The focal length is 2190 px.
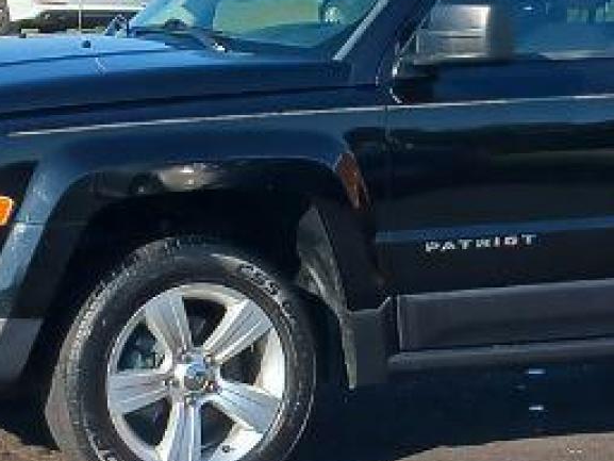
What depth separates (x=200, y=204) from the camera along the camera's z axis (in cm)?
662

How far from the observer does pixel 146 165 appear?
629cm

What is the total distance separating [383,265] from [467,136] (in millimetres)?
470

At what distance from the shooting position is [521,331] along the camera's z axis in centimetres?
684

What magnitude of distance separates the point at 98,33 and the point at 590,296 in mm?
1973

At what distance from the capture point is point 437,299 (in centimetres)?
672

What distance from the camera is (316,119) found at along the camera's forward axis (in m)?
6.50

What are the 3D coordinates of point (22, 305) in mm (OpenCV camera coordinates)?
(-799, 211, 6251)

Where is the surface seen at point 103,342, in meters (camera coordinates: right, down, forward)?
(-0.58, 0.32, 6.36)

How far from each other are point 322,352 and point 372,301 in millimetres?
426

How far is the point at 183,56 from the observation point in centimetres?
675

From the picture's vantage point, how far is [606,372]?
856 cm

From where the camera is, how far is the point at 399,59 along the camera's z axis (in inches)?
262

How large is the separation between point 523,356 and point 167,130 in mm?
1384

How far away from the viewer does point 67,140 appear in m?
6.23

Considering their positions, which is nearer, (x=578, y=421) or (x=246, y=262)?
(x=246, y=262)

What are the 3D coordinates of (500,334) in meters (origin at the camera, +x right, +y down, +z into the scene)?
(0.60, 0.33, 6.83)

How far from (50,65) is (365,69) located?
3.07 feet

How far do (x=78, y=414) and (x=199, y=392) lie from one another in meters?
0.38

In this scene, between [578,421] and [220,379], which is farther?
[578,421]
